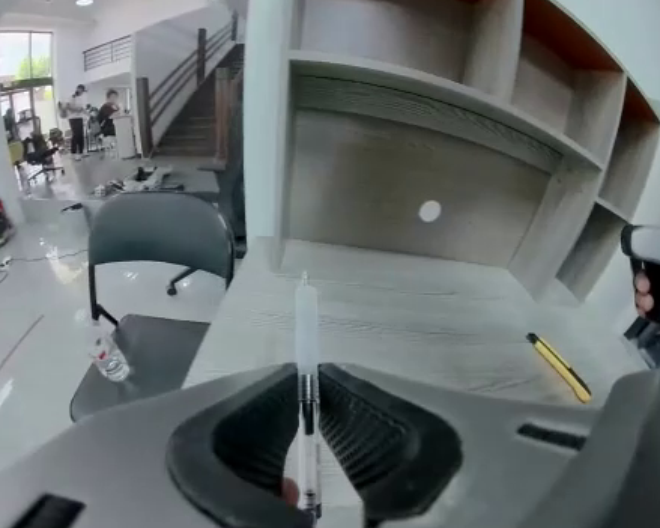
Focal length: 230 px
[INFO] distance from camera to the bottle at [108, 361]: 36.3 centimeters
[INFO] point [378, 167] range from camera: 42.4 centimeters
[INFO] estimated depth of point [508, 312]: 43.8 centimeters
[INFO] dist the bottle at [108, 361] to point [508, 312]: 91.9 centimeters
